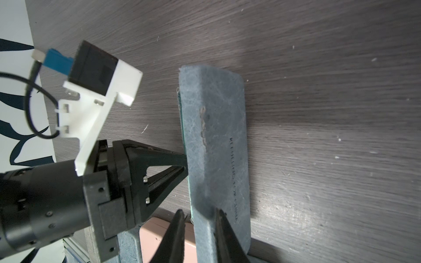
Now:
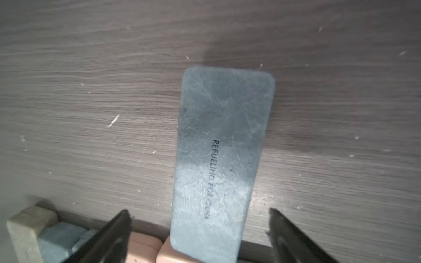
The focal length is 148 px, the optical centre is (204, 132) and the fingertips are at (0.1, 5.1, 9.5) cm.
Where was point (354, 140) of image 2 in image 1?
[337, 142]
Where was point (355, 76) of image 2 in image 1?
[329, 84]
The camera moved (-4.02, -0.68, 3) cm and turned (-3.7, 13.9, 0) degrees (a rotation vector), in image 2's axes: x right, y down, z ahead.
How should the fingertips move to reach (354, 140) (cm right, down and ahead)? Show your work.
Same point in image 1: (337, 142)
Lens distortion: small
Corrected for the turn = (337, 142) rotated by (3.7, -13.9, 0) degrees = (283, 132)
Shift in x = 283 - 354 = -71 px
Pixels from centre = 283 - 204 = 79 px
Depth = (focal length · move right - pixels from centre · move ahead) / shift = (148 · (-4.02) - 79 · 3) / (-71) = (-594.96 - 237) / (-71) = -831.96 / (-71) = 11.7 cm
Right of the camera = (x - centre x) · depth / focal length = (354 - 204) · 11.7 / 148 = 11.9 cm
Down from the camera = (y - centre y) · depth / focal length = (140 - 132) · 11.7 / 148 = 0.6 cm
Offset = (right, down, depth) - fingertips = (11.9, 0.6, 11.7) - (0.1, 5.1, 9.5) = (11.8, -4.5, 2.2) cm
Between the fingers? no
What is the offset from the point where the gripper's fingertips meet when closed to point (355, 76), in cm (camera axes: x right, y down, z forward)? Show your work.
Same point in image 1: (329, 84)
Lens distortion: small
Corrected for the turn = (329, 84) rotated by (3.7, -13.9, 0) degrees = (279, 81)
Shift in x = 279 - 355 = -76 px
Pixels from centre = 279 - 204 = 75 px
Depth = (focal length · move right - pixels from centre · move ahead) / shift = (148 · (-4.02) - 75 · 3) / (-76) = (-594.96 - 225) / (-76) = -819.96 / (-76) = 10.8 cm
Right of the camera ≈ 11.1 cm
Down from the camera ≈ -3.8 cm
Offset = (right, down, depth) - fingertips = (11.1, -3.8, 10.8) - (0.1, 5.1, 9.5) = (11.0, -8.9, 1.3) cm
Between the fingers? no
